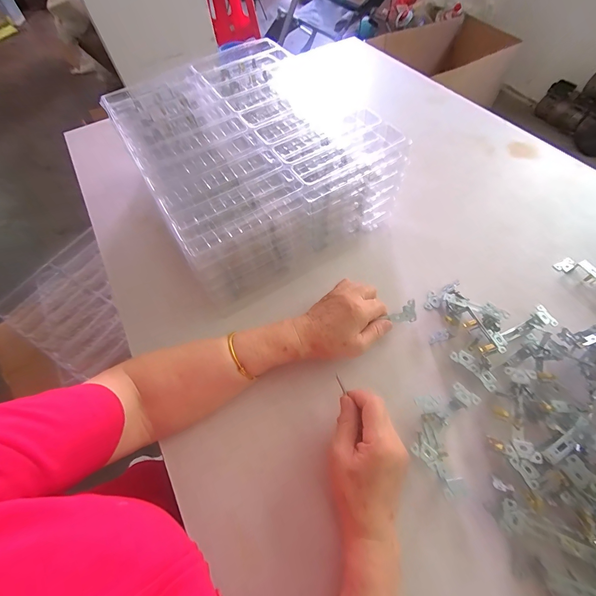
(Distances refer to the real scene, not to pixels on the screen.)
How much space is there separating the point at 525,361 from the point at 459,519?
0.219 m

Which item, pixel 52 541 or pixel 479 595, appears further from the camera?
pixel 479 595

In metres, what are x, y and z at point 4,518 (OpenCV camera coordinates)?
(-0.180, 0.135, 0.181)

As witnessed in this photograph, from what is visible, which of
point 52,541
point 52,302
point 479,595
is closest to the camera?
point 52,541

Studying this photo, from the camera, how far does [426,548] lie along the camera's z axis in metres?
0.316

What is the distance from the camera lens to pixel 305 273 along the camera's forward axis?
493mm

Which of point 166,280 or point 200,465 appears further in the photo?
point 166,280

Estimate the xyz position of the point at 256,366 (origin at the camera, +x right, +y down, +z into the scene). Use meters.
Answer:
(-0.051, 0.084, 0.364)

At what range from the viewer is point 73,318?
0.751 metres

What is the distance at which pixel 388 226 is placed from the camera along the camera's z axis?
1.770 feet

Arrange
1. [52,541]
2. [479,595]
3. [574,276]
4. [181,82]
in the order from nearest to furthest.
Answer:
1. [52,541]
2. [479,595]
3. [574,276]
4. [181,82]

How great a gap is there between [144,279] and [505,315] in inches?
21.80

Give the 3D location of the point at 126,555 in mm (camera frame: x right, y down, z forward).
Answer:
(-122, 183, 210)

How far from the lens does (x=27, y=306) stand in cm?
76.5

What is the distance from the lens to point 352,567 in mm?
270

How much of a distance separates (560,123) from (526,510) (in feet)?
8.353

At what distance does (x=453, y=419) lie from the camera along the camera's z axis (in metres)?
0.374

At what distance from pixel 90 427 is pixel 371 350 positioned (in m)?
0.328

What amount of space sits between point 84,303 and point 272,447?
67.6 centimetres

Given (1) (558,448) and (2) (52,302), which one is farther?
(2) (52,302)

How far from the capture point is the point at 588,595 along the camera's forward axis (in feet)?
0.873

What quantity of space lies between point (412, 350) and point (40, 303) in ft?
2.994

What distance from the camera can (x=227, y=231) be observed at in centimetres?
37.8
